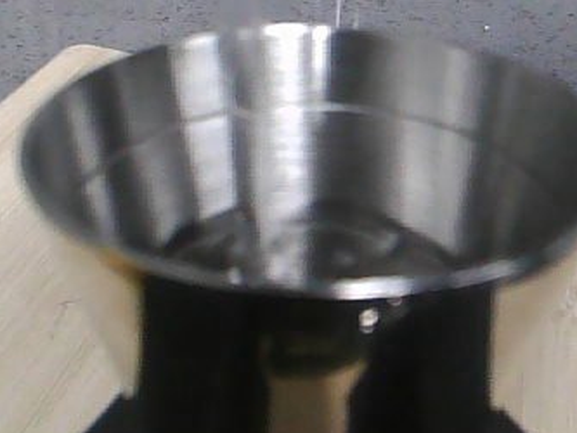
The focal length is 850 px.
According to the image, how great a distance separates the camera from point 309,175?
0.162 m

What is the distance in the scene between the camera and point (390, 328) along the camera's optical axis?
66mm

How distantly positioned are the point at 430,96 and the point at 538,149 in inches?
1.02

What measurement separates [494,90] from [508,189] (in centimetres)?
1.9

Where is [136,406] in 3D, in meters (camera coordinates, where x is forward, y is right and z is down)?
(0.088, -0.015, 0.019)

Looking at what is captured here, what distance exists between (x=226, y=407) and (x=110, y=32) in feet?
1.075

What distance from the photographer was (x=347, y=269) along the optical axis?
0.141 m

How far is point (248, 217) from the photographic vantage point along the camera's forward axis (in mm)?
168

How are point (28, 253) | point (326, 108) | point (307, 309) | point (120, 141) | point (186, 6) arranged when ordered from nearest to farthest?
1. point (307, 309)
2. point (120, 141)
3. point (326, 108)
4. point (28, 253)
5. point (186, 6)

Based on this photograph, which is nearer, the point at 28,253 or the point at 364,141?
the point at 364,141

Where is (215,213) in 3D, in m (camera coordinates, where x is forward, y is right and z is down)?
(0.160, -0.014, -0.001)

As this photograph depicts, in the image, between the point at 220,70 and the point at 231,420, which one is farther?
the point at 220,70

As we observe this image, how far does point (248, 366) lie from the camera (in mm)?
70

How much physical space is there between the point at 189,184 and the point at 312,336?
94mm

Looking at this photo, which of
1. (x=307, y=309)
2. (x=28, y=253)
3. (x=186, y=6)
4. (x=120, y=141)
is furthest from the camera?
(x=186, y=6)

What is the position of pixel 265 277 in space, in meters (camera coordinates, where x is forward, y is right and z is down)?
(0.138, -0.004, 0.010)

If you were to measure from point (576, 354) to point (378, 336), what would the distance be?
6.62 inches

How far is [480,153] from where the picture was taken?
0.161 metres

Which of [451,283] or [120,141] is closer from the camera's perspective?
[451,283]

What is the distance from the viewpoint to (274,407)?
0.074 meters

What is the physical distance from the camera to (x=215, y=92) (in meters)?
0.175

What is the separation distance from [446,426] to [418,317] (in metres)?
0.018

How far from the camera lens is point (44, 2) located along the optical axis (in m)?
0.399
